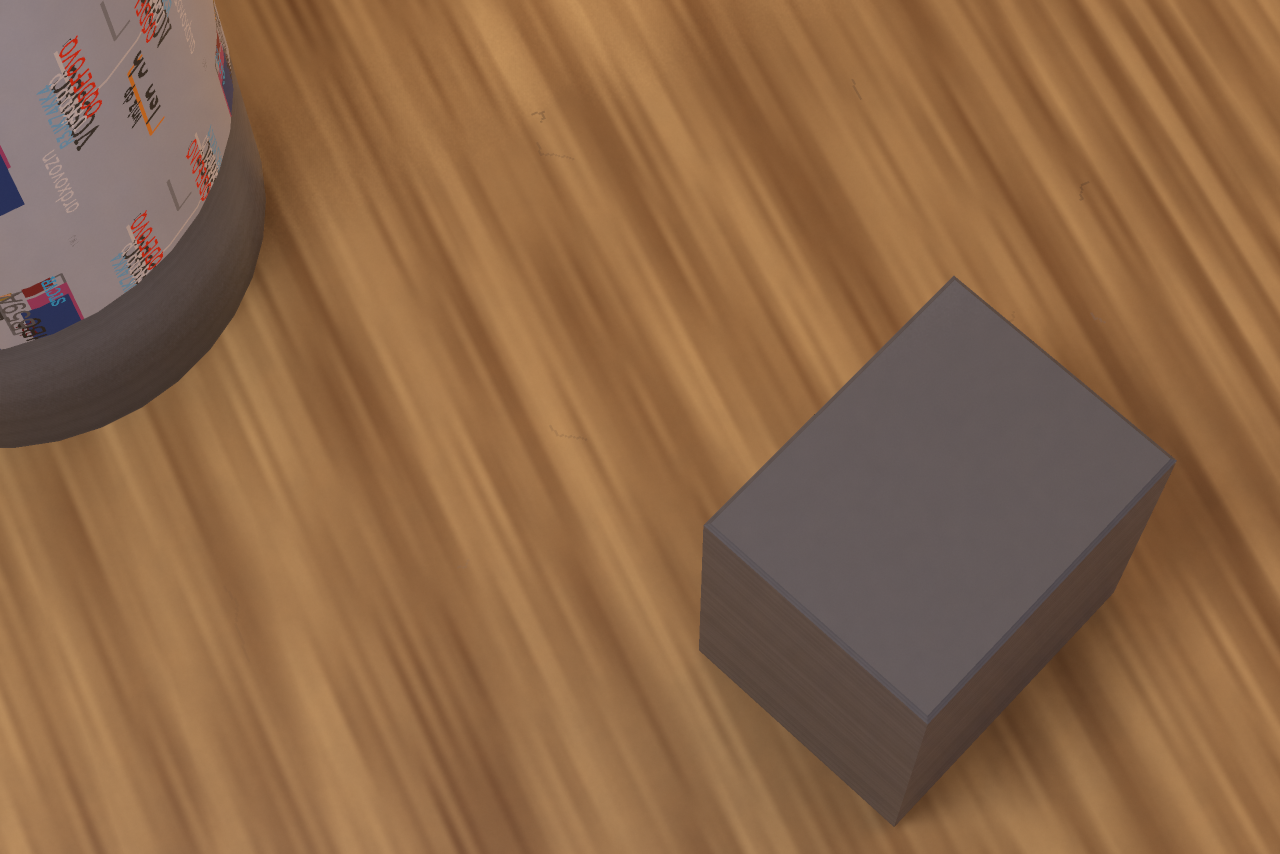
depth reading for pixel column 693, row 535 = 461 millimeters
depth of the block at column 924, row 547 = 394 millimeters
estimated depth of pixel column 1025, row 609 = 390 millimeters
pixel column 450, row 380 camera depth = 472 millimeters
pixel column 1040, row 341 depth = 474 millimeters
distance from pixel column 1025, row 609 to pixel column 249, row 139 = 162 millimeters
